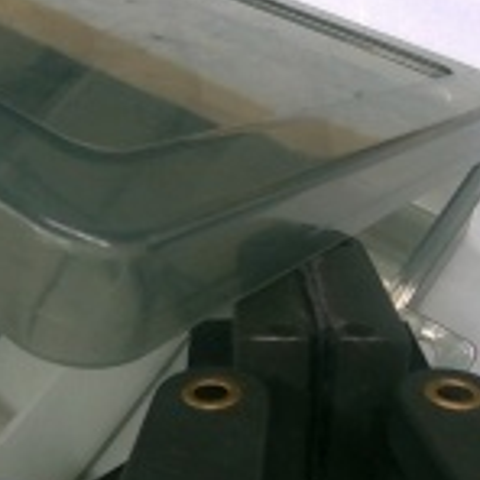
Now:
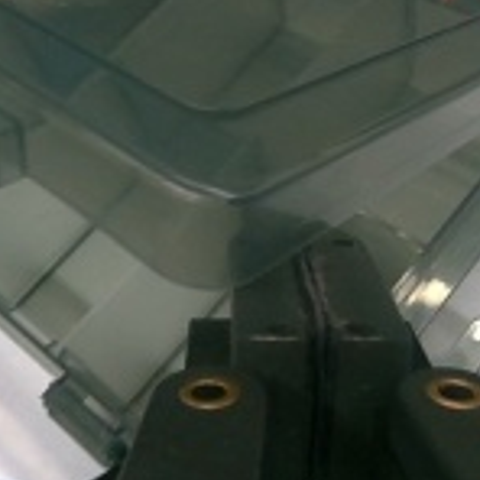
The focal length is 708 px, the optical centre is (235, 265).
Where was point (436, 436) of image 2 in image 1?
on the gripper
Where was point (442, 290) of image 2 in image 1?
hidden
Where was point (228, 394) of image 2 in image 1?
on the gripper
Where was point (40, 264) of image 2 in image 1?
out of view
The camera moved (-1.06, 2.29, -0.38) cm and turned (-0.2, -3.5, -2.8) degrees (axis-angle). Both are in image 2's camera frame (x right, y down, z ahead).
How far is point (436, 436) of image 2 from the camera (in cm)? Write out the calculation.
Same point in image 1: it moves with the camera, so can't triangulate
Depth ≈ 6.6 cm
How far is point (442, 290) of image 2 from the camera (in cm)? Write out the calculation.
Same point in image 1: hidden, so can't triangulate
Depth ≈ 13.2 cm
